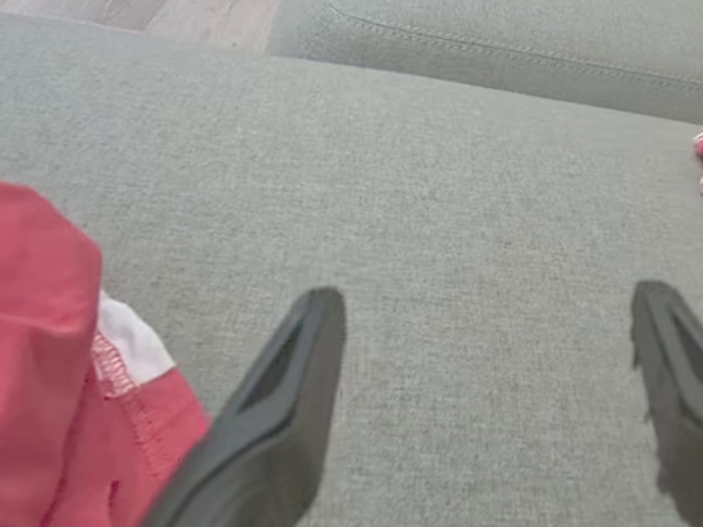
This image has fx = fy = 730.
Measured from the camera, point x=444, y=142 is 13.2 in away.
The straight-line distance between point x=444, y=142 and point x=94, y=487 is 8.5 in.
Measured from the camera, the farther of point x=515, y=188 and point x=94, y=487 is point x=515, y=188.
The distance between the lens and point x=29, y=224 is 7.0 in.
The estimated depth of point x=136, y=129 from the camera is 12.5 in.
